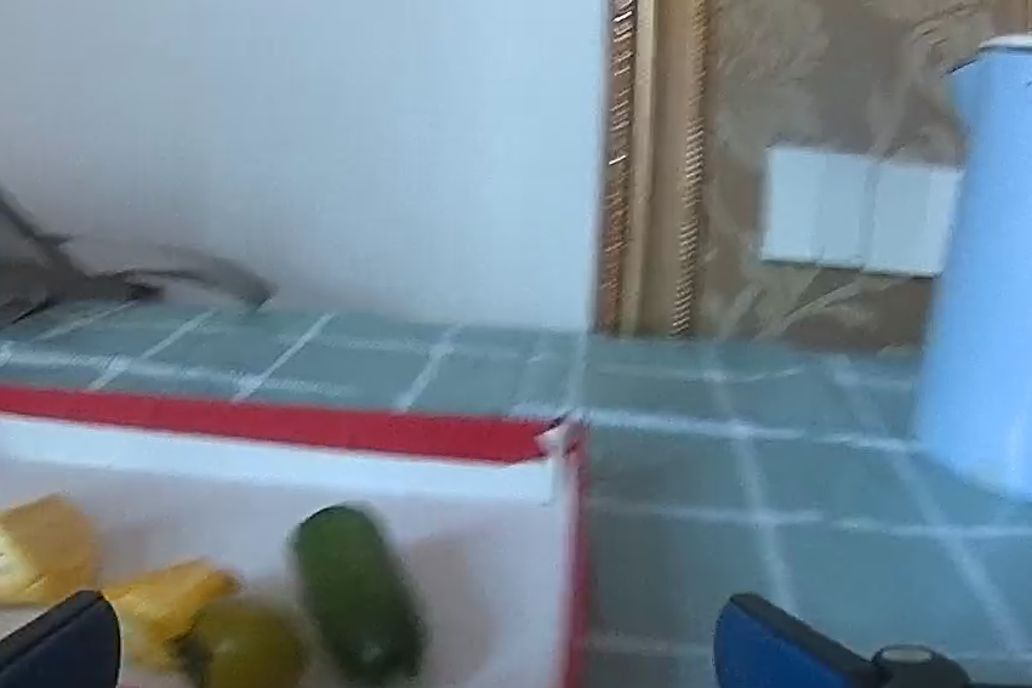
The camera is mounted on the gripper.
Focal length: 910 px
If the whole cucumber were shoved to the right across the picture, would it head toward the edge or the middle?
the middle
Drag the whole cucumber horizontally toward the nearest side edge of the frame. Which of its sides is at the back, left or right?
right
